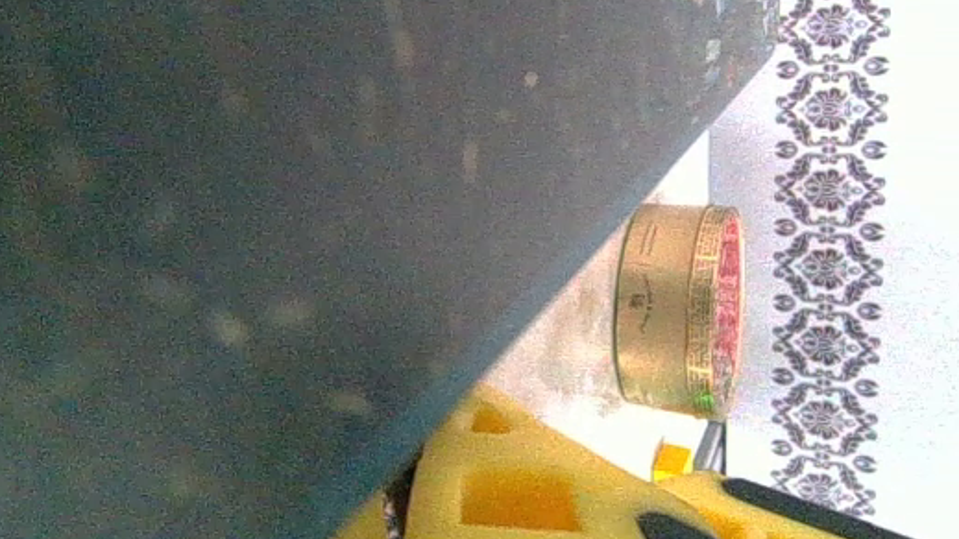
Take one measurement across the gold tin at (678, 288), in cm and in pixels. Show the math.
Real size ≈ 9.0 cm
Edge pixels: (673, 410), (683, 205)
Size in pixels = √((683 - 673)² + (410 - 205)²) = 205 px
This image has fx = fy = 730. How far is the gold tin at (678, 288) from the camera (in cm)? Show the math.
Depth = focal length × real size / size in pixels = 730 × 9.0 / 205 = 32.0 cm
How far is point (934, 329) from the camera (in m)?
0.506
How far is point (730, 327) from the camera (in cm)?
34.3
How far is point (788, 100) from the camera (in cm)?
53.8
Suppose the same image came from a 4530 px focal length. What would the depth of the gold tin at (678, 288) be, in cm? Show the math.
Depth = focal length × real size / size in pixels = 4530 × 9.0 / 205 = 198.9 cm
